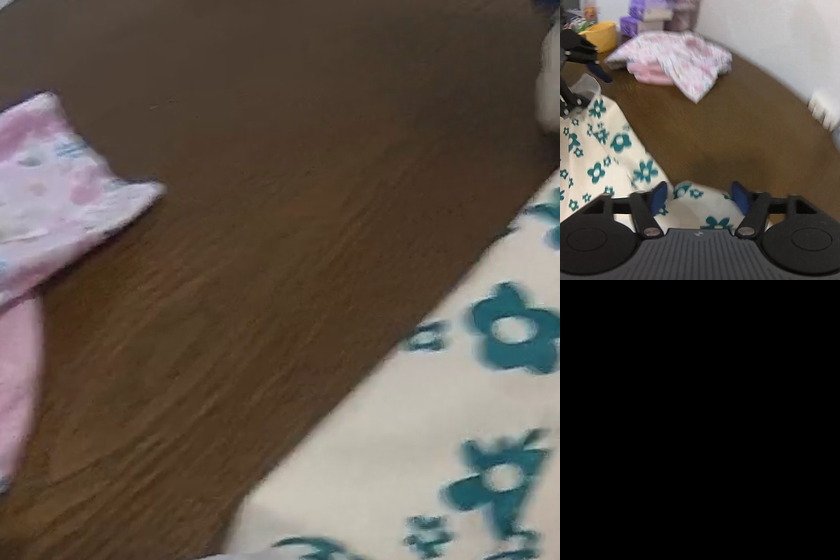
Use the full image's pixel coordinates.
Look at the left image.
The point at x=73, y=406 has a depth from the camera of 21.4 centimetres.
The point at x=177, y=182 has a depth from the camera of 28.2 centimetres.
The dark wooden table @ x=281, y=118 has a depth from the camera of 30.0 centimetres.
